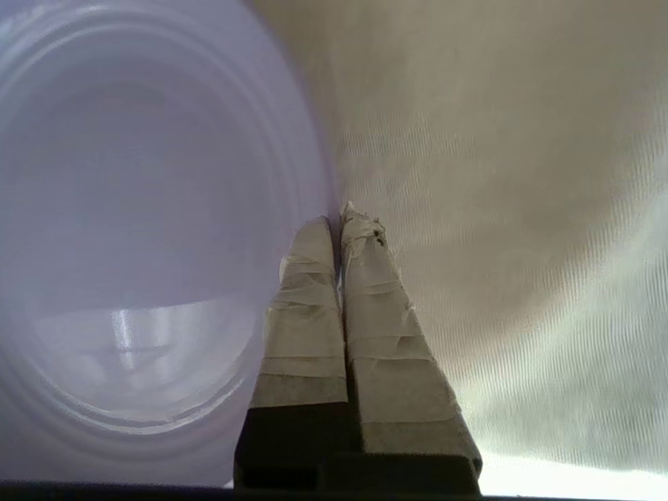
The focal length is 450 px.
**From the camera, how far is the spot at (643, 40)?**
Close to 10.5 cm.

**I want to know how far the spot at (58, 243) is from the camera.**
I'd estimate 18.6 cm.

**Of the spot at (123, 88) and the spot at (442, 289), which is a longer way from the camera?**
The spot at (123, 88) is more distant.

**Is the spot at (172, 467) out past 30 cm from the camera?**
No

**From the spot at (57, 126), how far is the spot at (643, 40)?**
About 19.6 cm apart.

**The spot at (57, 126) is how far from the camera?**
Looks like 17.5 cm.

